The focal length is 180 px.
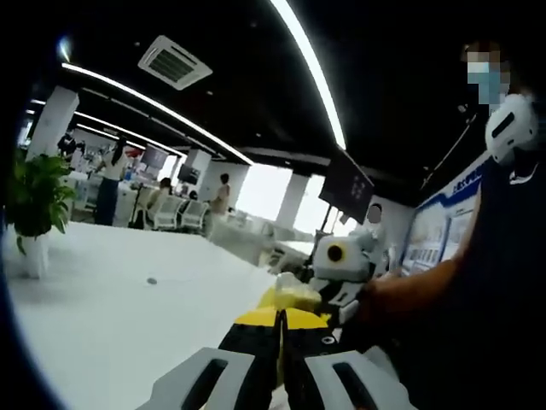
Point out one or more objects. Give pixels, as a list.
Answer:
- potted plant (38, 202)
- yellow bag (290, 295)

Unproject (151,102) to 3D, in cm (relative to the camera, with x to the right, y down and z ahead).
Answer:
(-261.0, -238.6, 228.1)

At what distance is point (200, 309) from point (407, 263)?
3.748m

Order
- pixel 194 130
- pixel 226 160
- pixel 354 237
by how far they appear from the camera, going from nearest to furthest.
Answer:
pixel 354 237 → pixel 194 130 → pixel 226 160

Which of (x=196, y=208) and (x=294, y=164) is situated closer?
(x=196, y=208)

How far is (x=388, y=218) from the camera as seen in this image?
390.9cm

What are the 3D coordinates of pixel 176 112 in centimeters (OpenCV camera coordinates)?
(-224.9, -233.6, 281.7)

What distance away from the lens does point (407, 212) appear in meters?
3.745

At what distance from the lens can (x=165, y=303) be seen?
0.408 metres

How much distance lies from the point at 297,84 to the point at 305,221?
353.2cm

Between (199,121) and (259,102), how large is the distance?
6.332 ft

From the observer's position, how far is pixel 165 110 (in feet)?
8.590

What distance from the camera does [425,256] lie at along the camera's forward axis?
2167mm

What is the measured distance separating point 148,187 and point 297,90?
2908mm

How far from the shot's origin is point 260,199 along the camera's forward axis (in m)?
5.437

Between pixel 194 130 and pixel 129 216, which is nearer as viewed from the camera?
pixel 129 216

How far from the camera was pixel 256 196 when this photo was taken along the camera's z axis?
17.997ft

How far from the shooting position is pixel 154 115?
10.979ft
